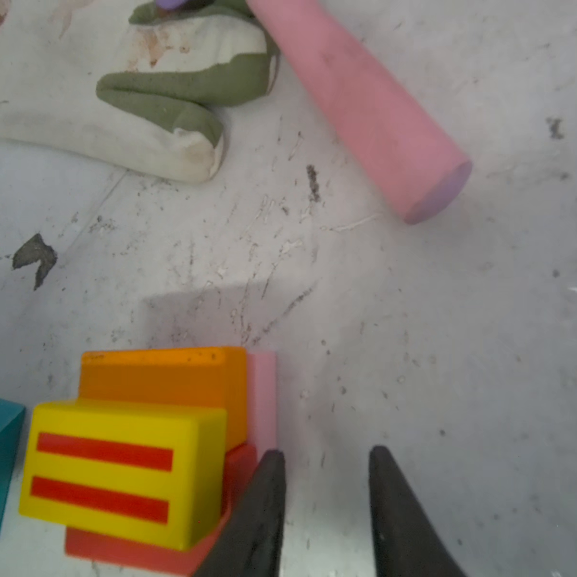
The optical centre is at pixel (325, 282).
With x right, y down, z forward as the camera axes, give the position of the pink handle relative to the gripper's fingertips in cm.
(2.5, -8.4, -0.1)
